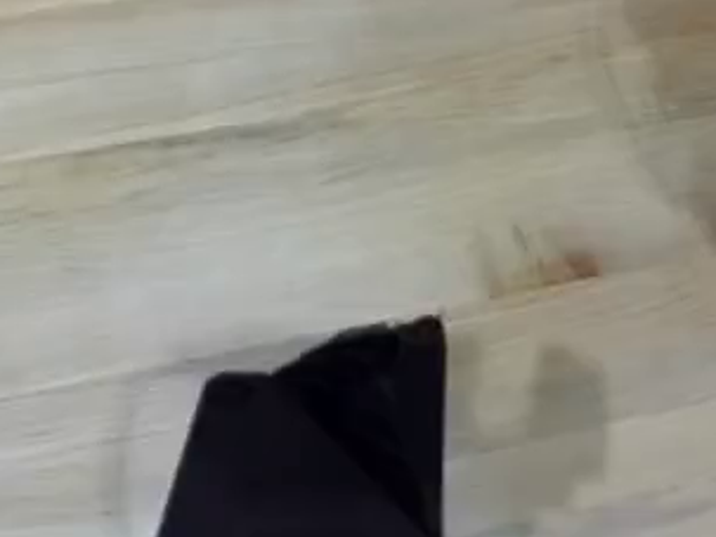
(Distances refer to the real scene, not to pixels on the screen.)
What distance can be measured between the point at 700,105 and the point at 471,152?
0.525ft

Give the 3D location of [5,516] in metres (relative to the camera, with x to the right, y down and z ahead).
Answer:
(-0.198, 0.141, 0.509)

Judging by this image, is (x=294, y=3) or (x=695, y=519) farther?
(x=294, y=3)

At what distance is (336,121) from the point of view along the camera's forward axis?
54.8 centimetres

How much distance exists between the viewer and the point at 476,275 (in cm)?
53.3

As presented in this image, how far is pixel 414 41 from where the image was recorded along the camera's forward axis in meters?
0.558

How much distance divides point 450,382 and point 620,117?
207 mm

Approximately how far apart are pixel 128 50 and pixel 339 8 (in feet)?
0.438

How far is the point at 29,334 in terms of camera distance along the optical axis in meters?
0.524

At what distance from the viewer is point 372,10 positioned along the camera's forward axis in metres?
0.560

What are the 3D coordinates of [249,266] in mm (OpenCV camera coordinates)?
(-65, -1, 533)

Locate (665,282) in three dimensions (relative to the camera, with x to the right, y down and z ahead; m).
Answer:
(0.198, 0.009, 0.537)

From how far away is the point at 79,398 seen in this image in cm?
51.9

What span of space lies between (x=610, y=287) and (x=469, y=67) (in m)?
0.169

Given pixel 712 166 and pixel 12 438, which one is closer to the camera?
pixel 12 438

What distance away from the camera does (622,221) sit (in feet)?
1.779

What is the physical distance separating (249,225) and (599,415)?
0.246 m

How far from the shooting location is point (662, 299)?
0.535 m

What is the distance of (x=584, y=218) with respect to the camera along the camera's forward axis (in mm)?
541

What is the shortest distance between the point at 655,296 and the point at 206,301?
28.1cm
